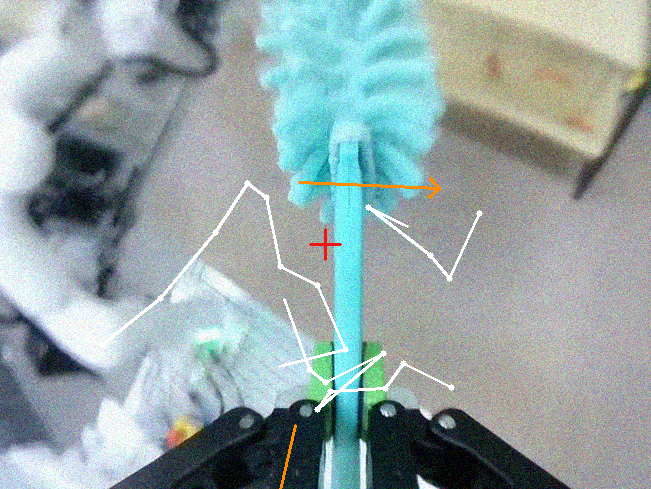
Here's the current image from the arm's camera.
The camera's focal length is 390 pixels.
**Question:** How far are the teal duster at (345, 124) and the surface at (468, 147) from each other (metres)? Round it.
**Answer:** 0.50 m

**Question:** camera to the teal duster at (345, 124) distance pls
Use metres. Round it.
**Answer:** 0.13 m

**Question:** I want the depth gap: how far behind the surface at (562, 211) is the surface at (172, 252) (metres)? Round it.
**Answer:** 0.40 m

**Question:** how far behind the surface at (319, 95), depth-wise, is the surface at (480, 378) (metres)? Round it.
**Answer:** 0.39 m

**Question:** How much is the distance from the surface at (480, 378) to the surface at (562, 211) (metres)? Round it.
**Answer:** 0.27 m

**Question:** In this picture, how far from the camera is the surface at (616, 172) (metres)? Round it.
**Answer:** 0.45 m

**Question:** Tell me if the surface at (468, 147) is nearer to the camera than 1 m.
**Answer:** yes

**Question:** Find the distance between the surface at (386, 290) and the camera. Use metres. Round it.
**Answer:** 0.62 m

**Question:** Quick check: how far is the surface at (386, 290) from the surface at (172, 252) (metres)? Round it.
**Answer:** 0.54 m

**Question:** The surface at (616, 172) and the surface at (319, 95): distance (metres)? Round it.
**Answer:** 0.53 m

